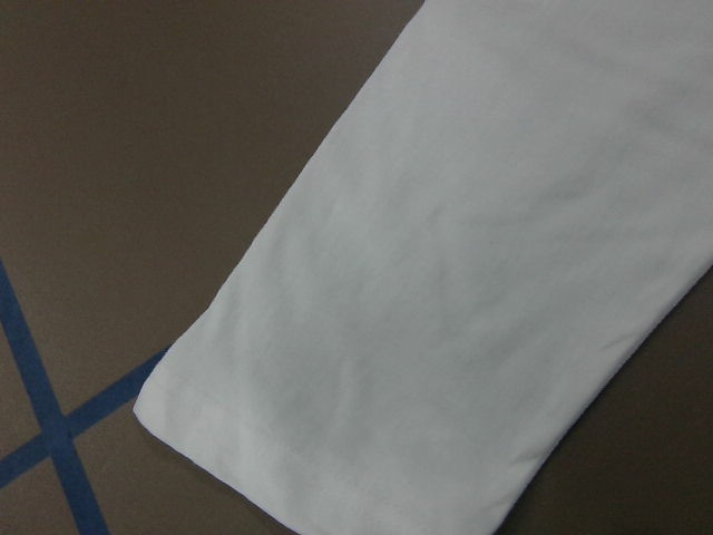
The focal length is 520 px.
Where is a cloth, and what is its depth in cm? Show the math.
Position in the image: (496, 222)
Opposite edges: (325, 139), (625, 359)
Size in the image = sqrt((625 - 325)^2 + (359 - 139)^2) = 372 px
Physical size ≈ 14.4 cm
Distance from the camera = focal length * physical size / size in the image = 520 * 14.4 / 372 = 20.1 cm
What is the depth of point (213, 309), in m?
0.205
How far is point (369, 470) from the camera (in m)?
0.175
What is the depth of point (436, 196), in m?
0.206
